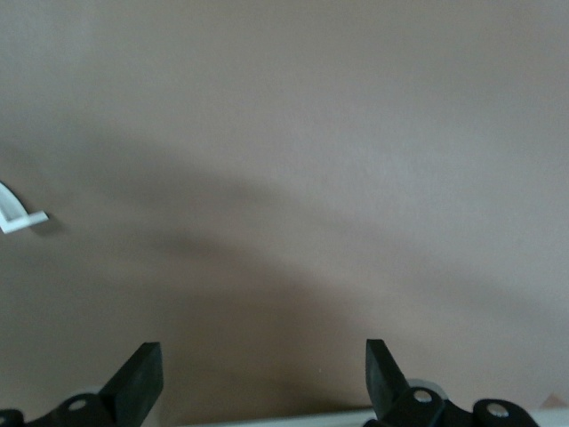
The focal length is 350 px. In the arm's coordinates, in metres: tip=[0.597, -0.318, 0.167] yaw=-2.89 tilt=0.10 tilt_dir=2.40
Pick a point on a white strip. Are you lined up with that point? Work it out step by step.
White strip: at (17, 214)
Where the gripper would land: (266, 250)
Error right in the picture ≈ -0.222 m
Error up in the picture ≈ 0.043 m
Picture right, in the arm's axes = (cos(yaw), sin(yaw)) = (cos(-2.89), sin(-2.89)) = (-0.969, -0.249)
Picture up, in the arm's axes = (-sin(yaw), cos(yaw)) = (0.249, -0.969)
Move = error right × picture right + error up × picture up = -0.222 × (-0.969, -0.249) + 0.043 × (0.249, -0.969) = (0.226, 0.014) m
Target = tip + move = (0.597, -0.318) + (0.226, 0.014) = (0.823, -0.304) m
Length of the move = √(0.226² + 0.014²) = 0.226 m
Lined up (within 0.02 m)? 0.226 ≥ 0.02, so no
